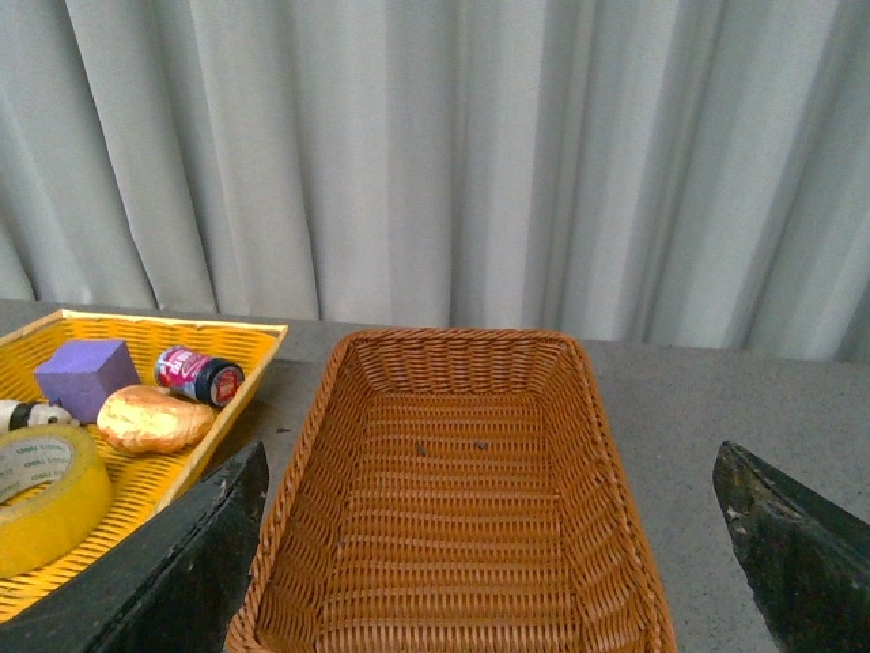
> Suppose the planner flips the frame vertically. Which side, left or right, holds the tape?
Left.
> Someone who gets it right says the tape is on which side of the gripper in the camera view, left or right?
Left.
